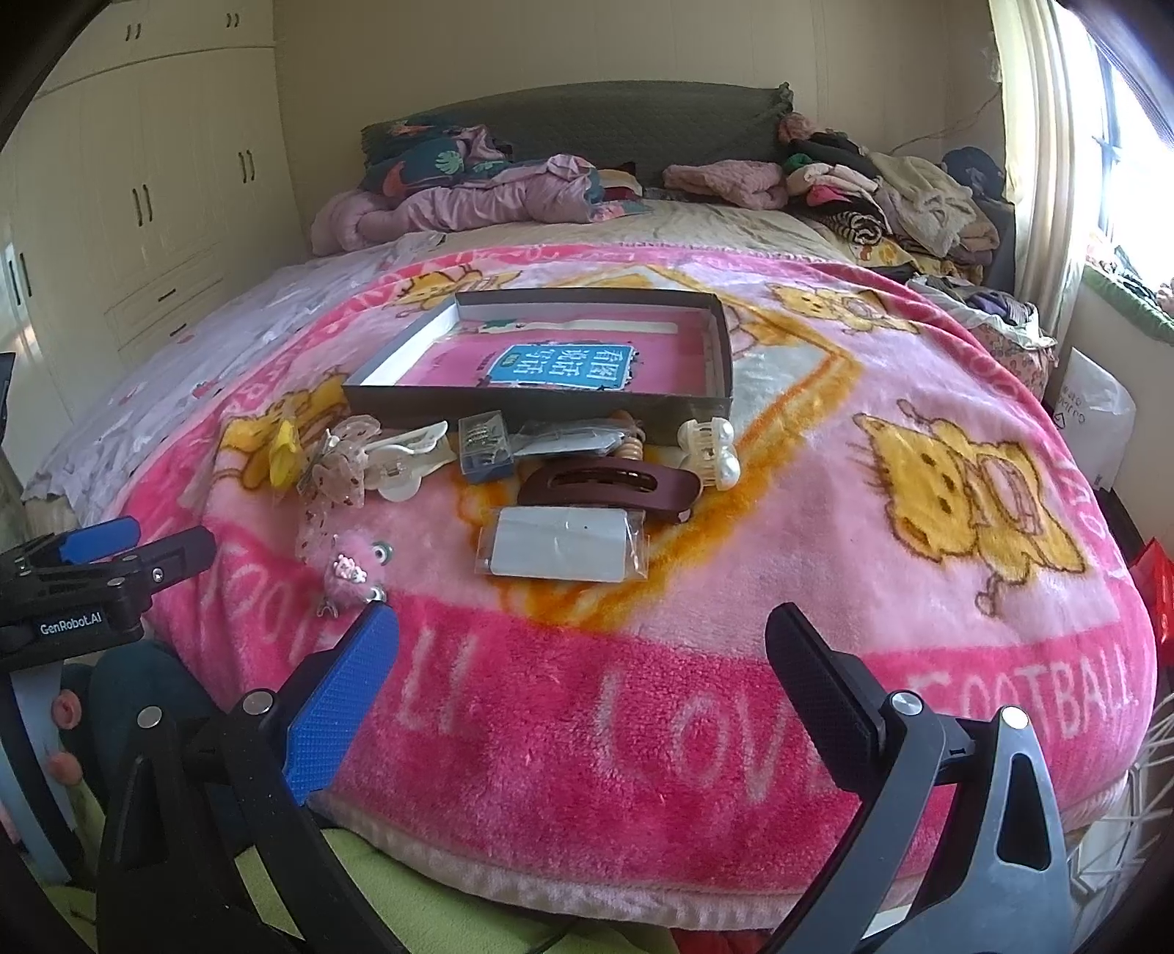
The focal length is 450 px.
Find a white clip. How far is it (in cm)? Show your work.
Position in the image: (706, 445)
Edge pixels: (705, 423), (713, 486)
Size in pixels = √((713 − 705)² + (486 − 423)²) = 64 px
Real size ≈ 3.7 cm
Distance from the camera = focal length × real size ÷ size in pixels = 450 × 3.7 ÷ 64 = 26.0 cm
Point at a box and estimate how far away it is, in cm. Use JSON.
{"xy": [519, 352], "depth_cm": 41.5}
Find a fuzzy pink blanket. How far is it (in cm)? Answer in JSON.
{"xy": [560, 746], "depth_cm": 16.6}
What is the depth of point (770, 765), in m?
0.150
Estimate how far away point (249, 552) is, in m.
0.241
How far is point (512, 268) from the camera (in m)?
0.699
